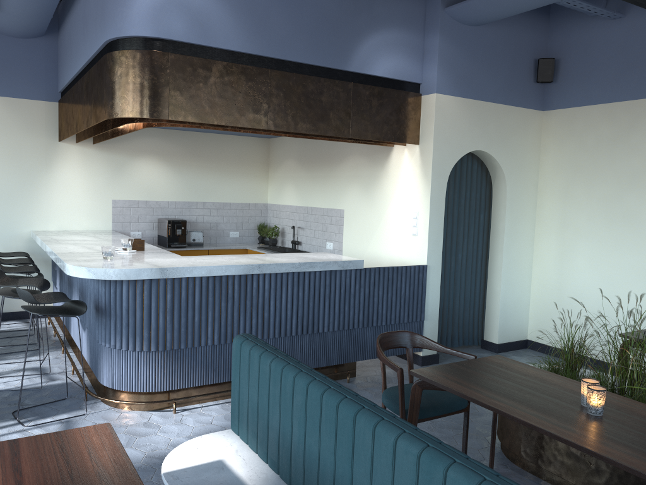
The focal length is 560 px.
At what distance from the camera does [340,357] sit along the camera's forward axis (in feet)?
16.6

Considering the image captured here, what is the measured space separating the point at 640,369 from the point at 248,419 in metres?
2.33

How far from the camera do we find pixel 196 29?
4.32 metres

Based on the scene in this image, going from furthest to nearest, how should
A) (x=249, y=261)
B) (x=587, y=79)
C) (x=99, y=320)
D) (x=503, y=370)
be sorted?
(x=587, y=79) > (x=249, y=261) > (x=99, y=320) > (x=503, y=370)

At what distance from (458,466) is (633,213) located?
15.5 ft

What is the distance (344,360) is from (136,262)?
2023mm

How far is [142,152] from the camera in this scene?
7.49 metres

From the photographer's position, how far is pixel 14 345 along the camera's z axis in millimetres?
5783

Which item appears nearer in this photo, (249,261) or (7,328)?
(249,261)

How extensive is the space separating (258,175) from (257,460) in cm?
621

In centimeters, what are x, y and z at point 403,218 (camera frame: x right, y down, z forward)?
(84, -25, 581)

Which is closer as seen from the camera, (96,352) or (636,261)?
(96,352)

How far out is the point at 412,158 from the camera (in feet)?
18.6

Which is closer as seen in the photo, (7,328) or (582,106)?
(582,106)

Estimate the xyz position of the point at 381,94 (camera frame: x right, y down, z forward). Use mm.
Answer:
(558, -1399, 5290)

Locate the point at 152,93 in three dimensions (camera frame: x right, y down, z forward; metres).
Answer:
(-1.28, -1.12, 4.21)

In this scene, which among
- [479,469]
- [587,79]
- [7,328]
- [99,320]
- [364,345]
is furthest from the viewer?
[7,328]

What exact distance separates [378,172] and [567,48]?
238 centimetres

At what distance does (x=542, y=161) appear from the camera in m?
6.23

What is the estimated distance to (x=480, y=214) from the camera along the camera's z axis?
628cm

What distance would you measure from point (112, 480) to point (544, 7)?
6226 mm

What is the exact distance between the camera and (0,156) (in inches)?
261

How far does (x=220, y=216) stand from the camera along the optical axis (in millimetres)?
8153
